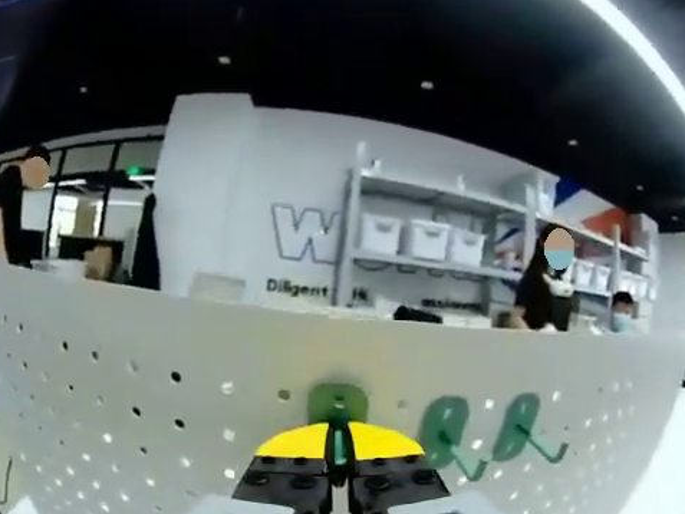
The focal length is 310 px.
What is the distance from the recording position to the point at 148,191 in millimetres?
2838

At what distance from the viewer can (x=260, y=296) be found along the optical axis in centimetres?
248.2

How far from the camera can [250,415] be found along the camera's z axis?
0.392 ft

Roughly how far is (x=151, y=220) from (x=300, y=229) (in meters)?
1.265

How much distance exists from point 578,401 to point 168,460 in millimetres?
247

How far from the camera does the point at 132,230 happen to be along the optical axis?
2.121m

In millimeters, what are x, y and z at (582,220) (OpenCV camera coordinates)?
(2974, -523, 2910)

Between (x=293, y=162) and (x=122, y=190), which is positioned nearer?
(x=293, y=162)

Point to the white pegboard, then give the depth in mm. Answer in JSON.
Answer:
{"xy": [128, 418], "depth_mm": 114}

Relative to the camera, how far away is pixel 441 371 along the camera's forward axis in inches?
5.00

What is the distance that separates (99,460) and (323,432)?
156mm

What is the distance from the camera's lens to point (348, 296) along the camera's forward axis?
2177mm

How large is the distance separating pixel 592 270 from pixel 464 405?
336.4cm

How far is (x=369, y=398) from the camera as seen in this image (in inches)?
4.88

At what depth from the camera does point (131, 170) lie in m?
2.825

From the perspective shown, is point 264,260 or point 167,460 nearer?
point 167,460

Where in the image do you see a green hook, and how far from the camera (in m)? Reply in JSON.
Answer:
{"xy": [338, 405], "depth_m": 0.117}

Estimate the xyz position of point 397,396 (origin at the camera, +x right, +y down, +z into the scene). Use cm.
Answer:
(2.5, 6.2, 12.5)
